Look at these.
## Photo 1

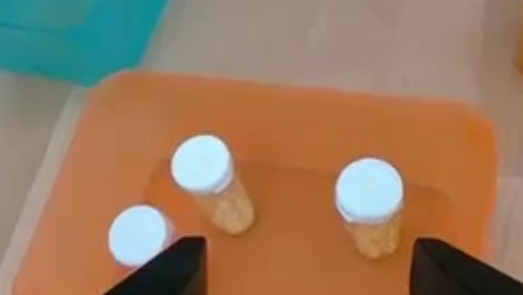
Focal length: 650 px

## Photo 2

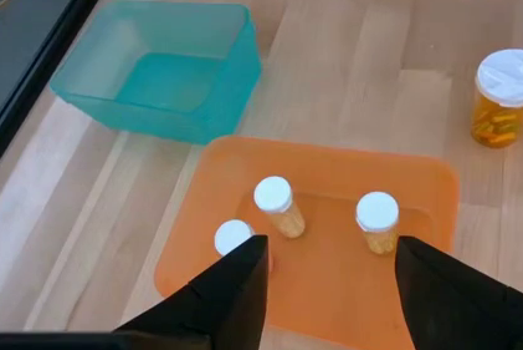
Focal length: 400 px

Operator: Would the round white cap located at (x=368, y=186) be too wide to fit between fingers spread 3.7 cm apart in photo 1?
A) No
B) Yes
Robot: A
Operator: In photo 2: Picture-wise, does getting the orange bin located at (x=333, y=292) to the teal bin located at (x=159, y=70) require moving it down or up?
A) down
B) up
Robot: B
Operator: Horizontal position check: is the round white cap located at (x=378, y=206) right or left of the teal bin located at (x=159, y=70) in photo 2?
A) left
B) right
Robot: B
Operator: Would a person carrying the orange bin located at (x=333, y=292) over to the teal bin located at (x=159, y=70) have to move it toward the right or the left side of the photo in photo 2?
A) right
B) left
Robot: B
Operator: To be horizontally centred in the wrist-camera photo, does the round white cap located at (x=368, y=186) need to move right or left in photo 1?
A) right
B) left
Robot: B
